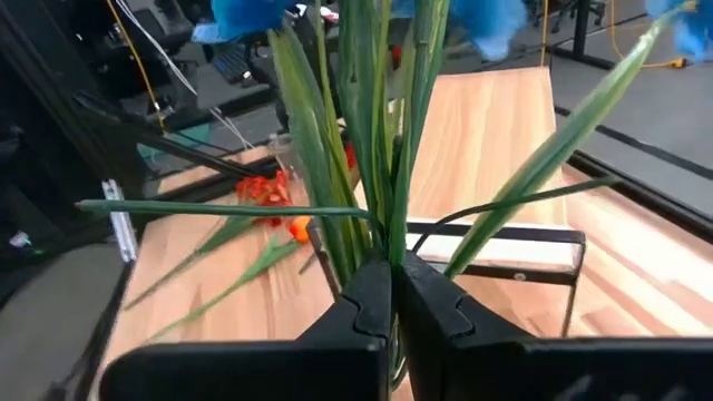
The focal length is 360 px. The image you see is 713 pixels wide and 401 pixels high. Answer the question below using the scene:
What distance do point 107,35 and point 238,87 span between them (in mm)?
2578

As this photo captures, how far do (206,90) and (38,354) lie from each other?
903 mm

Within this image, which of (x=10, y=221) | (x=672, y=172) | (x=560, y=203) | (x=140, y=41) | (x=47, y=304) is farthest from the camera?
(x=140, y=41)

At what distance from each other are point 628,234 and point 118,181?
0.82 metres

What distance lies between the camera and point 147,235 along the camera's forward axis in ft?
2.24

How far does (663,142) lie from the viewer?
1.86 metres

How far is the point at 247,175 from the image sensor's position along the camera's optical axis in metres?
0.72

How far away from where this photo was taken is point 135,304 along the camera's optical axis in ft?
1.76

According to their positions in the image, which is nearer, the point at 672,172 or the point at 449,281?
the point at 449,281

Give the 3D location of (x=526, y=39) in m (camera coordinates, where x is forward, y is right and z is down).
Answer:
(3.483, 1.582, -1.565)

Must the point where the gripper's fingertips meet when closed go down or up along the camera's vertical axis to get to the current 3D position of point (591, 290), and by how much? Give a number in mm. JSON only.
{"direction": "down", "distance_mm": 80}

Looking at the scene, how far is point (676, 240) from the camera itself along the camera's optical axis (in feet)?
1.37

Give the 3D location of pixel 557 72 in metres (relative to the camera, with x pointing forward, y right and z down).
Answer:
(2.806, 1.519, -0.999)

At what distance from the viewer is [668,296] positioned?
0.37 metres

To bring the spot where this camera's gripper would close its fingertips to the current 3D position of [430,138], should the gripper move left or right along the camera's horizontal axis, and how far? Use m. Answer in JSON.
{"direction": "right", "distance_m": 0.069}

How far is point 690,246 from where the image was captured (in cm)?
40.6

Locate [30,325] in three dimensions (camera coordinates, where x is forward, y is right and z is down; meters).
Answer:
(0.557, -0.520, 0.196)

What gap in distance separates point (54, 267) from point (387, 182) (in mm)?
828

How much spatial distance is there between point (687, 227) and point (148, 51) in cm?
361.2

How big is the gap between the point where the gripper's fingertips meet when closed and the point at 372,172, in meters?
0.03

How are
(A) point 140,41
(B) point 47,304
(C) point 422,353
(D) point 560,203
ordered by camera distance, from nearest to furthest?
(C) point 422,353 < (D) point 560,203 < (B) point 47,304 < (A) point 140,41

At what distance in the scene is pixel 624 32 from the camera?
304.3 cm

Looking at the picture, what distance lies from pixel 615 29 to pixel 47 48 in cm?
392.0

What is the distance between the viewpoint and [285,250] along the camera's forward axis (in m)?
0.55

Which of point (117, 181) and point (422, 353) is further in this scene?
point (117, 181)

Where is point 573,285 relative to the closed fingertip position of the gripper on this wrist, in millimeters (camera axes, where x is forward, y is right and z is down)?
(139, 135, 41)
